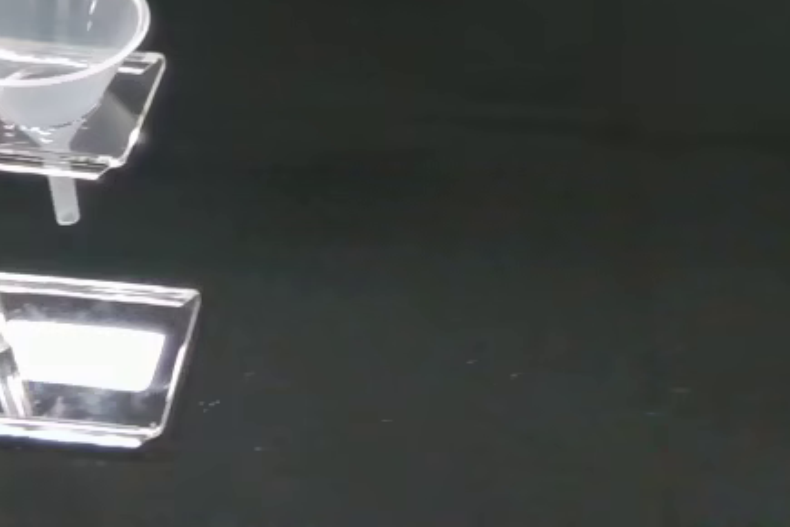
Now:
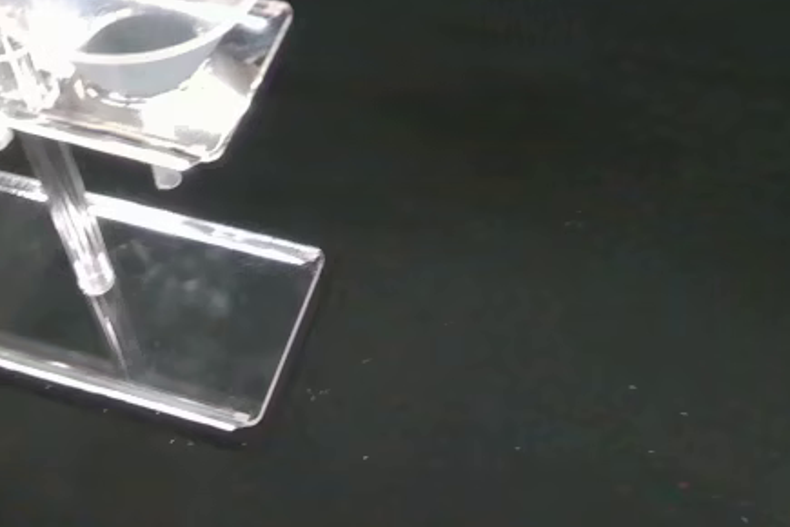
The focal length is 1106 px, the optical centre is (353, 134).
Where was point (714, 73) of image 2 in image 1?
[502, 123]
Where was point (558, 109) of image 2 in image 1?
[382, 162]
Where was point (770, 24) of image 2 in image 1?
[541, 83]
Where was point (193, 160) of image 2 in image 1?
[100, 170]
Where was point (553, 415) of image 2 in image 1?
[410, 392]
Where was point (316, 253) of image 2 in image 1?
[193, 293]
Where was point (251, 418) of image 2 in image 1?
[154, 432]
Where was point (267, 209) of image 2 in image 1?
[144, 267]
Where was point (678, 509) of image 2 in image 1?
[519, 447]
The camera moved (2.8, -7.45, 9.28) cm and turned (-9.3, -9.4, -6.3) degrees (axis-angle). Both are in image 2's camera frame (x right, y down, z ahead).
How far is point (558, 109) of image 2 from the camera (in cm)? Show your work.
In image 1: (382, 162)
Lens distortion: small
With the camera's turn undone = (382, 162) rotated by (9.3, 9.4, 6.3) degrees = (574, -6)
Disparity in y = -6 − 109 = -115 px
Pixels from centre = -6 − 134 = -140 px
Depth = (focal length × move down − pixels from centre × move ahead) / disparity = (1106 × (-7.45) − (-140) × 9.28) / (-115) = (-8239.7 − (-1299.2)) / (-115) = -6940.5 / (-115) = 60.4 cm
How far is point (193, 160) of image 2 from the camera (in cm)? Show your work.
In image 1: (100, 170)
Lens distortion: small
With the camera's turn undone = (100, 170) rotated by (9.3, 9.4, 6.3) degrees = (292, -27)
Disparity in y = -27 − 160 = -187 px
Pixels from centre = -27 − 134 = -161 px
Depth = (focal length × move down − pixels from centre × move ahead) / disparity = (1106 × (-7.45) − (-161) × 9.28) / (-187) = (-8239.7 − (-1494.08)) / (-187) = -6745.62 / (-187) = 36.1 cm
